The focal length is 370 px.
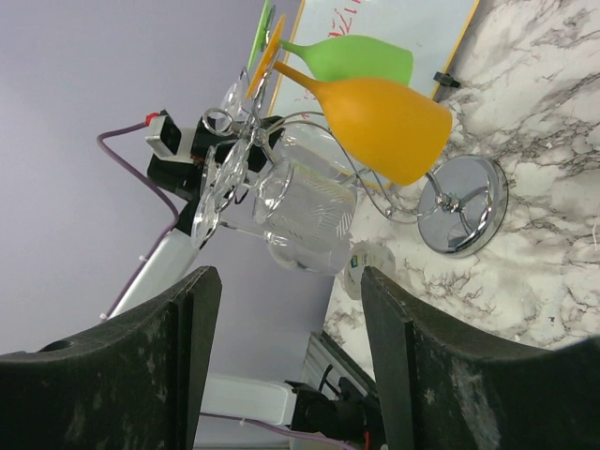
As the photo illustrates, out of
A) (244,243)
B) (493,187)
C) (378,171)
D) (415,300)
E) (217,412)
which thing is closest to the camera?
(415,300)

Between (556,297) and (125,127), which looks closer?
(556,297)

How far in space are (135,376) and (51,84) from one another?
819mm

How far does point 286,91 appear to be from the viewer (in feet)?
2.311

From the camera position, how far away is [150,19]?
2.407 feet

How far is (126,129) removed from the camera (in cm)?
73.0

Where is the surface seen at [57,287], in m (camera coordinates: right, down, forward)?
(-0.492, 0.120, 0.730)

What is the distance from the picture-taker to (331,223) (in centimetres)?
34.3

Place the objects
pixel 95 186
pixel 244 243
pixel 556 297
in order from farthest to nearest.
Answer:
pixel 244 243
pixel 95 186
pixel 556 297

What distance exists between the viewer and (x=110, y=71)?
0.721 metres

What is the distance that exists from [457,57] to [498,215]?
303 millimetres

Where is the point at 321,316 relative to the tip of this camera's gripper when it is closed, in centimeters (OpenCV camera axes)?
(5.1, 20.2, 77.1)

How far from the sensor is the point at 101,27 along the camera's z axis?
2.322 ft

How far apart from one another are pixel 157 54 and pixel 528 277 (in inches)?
30.05

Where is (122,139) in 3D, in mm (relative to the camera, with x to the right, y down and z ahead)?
(-365, -179, 738)

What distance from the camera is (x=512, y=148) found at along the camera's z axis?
46.4 cm

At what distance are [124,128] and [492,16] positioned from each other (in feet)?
2.235

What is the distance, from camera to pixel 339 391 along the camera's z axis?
723mm

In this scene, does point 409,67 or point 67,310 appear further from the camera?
point 67,310

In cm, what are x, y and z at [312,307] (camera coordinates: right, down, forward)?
(2.4, 19.8, 91.0)

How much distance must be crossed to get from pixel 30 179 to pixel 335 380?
0.718 meters

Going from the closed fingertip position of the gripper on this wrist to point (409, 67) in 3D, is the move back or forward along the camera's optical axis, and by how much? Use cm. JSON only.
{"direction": "forward", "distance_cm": 22.9}

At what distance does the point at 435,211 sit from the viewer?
556 mm

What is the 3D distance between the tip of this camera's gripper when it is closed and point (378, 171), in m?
0.219

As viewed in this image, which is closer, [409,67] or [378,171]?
[378,171]

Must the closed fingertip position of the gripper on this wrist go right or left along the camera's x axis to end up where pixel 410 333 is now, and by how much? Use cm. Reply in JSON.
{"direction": "right", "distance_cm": 3.0}

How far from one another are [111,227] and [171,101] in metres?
0.288
